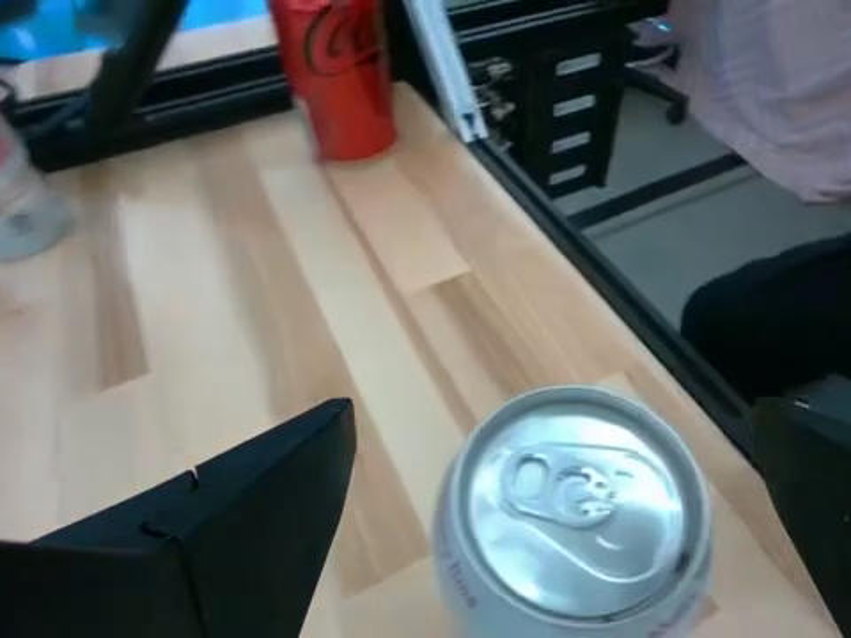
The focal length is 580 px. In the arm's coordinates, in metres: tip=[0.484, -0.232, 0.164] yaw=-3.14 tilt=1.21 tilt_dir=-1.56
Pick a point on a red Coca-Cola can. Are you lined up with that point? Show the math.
Red Coca-Cola can: pixel (328, 29)
Going straight down, the gripper lands at: (547, 517)
Error right in the picture ≈ -0.111 m
Error up in the picture ≈ 0.289 m
Picture right, in the arm's axes = (cos(yaw), sin(yaw)) = (cos(-3.14), sin(-3.14)) = (-1.000, -0.002)
Picture up, in the arm's axes = (-sin(yaw), cos(yaw)) = (0.002, -1.000)
Move = error right × picture right + error up × picture up = -0.111 × (-1.000, -0.002) + 0.289 × (0.002, -1.000) = (0.112, -0.289) m
Goal = tip + move = (0.484, -0.232) + (0.112, -0.289) = (0.596, -0.521) m
Length of the move = √(0.112² + (-0.289)²) = 0.310 m
Lined up (within 0.02 m)? 0.310 ≥ 0.02, so no
